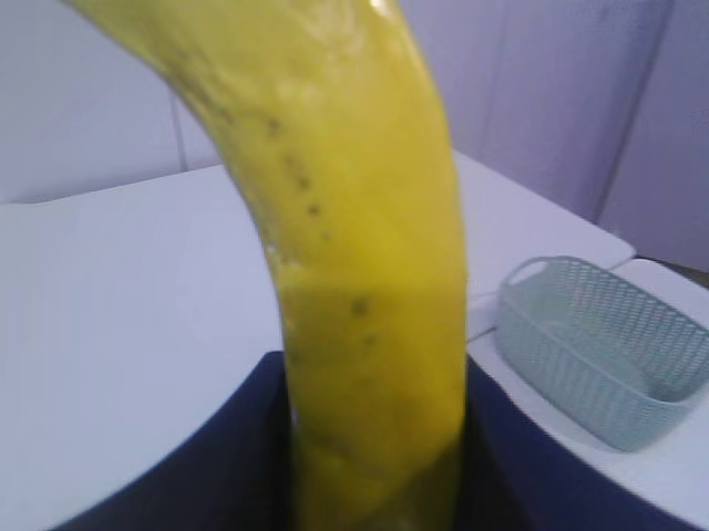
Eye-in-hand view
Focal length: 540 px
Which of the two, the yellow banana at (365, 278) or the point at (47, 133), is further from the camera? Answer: The point at (47, 133).
